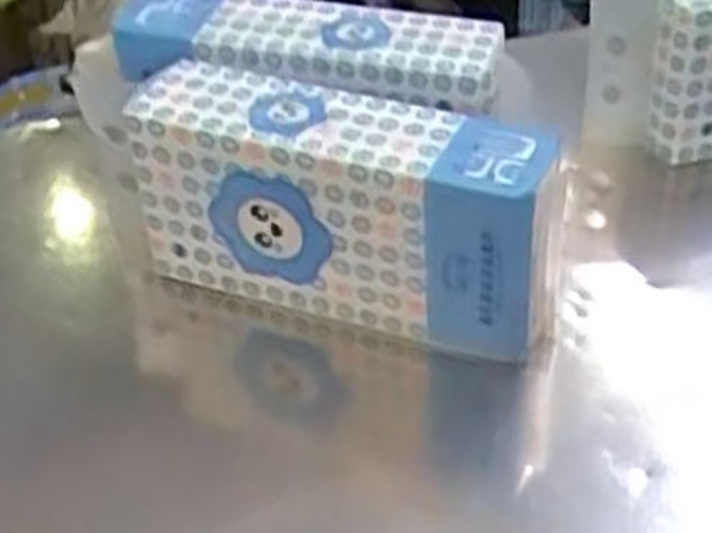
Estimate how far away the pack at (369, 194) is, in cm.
87.4
